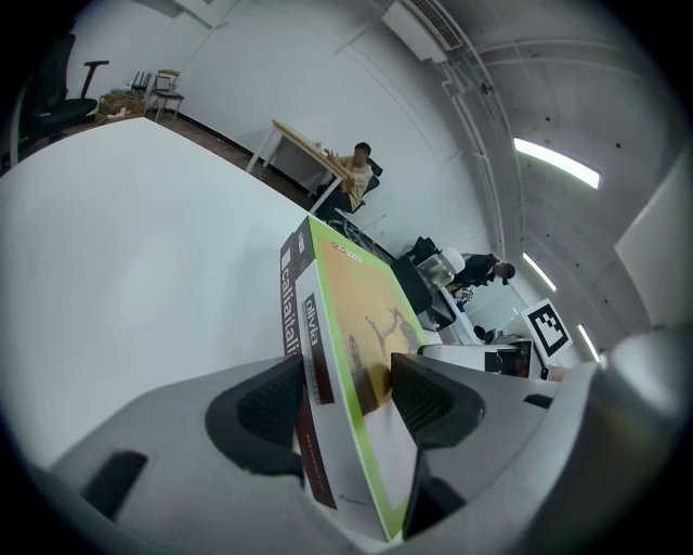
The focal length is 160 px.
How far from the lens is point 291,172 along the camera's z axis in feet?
7.87

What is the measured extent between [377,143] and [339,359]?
312.7 centimetres

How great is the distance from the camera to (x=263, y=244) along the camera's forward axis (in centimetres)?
18.2

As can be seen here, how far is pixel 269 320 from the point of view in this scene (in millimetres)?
132

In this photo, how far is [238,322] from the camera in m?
0.11

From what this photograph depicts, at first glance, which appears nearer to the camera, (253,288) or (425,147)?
(253,288)

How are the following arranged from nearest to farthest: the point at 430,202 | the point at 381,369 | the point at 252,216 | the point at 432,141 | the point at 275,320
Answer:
the point at 381,369, the point at 275,320, the point at 252,216, the point at 432,141, the point at 430,202

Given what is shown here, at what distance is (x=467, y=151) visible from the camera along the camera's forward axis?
2310 mm

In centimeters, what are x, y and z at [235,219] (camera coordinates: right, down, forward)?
(-13.2, -6.7, 17.0)

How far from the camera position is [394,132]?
2.11 m

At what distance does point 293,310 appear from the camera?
0.430ft

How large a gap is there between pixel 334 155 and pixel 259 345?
6.879 ft

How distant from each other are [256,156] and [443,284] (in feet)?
6.71

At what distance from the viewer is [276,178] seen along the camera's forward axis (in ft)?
7.32

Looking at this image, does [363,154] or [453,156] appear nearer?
[363,154]

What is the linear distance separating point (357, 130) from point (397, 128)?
67.1 centimetres

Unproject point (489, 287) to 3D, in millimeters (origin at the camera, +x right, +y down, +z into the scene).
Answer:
(4455, 383, 4071)
